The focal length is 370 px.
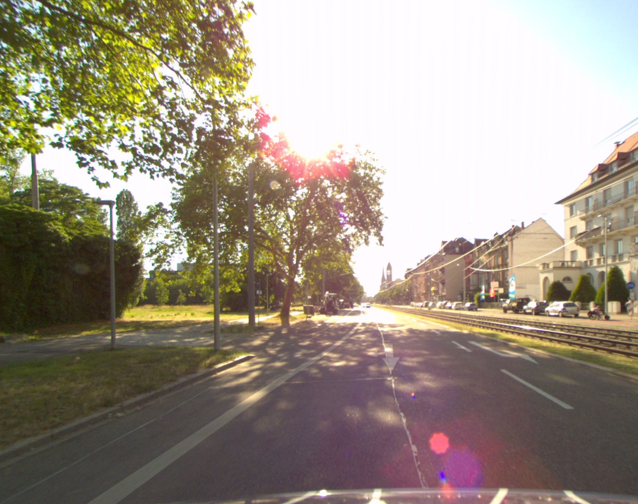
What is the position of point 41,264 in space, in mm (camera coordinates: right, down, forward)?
(-13128, 801, 20602)

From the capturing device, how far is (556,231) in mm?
70171

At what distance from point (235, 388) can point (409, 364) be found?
4333mm

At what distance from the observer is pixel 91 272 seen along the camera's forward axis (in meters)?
24.0

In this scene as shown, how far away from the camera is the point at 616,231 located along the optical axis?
38.8m

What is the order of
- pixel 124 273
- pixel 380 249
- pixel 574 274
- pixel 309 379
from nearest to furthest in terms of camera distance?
pixel 309 379 → pixel 124 273 → pixel 380 249 → pixel 574 274

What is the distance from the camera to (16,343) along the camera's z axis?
15.5 meters

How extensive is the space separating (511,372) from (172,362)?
8598mm

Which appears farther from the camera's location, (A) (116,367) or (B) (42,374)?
(A) (116,367)

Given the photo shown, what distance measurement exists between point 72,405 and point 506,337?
13382 mm

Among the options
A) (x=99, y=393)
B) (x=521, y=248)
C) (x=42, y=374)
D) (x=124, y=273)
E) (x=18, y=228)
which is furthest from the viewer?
(x=521, y=248)

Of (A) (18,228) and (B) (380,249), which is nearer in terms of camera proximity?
(A) (18,228)

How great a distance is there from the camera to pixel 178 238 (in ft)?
102

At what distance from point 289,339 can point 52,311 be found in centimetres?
1260

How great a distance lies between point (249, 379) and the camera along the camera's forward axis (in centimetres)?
900

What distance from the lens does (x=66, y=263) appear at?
2226 centimetres

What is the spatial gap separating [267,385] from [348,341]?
328 inches

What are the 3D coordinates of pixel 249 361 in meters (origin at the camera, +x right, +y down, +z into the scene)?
(-2.07, 3.48, 11.83)

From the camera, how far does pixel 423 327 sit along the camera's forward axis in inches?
820

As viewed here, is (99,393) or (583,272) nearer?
(99,393)

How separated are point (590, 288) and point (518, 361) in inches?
1519

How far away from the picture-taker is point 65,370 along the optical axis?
9.66 meters

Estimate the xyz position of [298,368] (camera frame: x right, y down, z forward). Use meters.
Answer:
(-0.49, 3.22, 10.16)
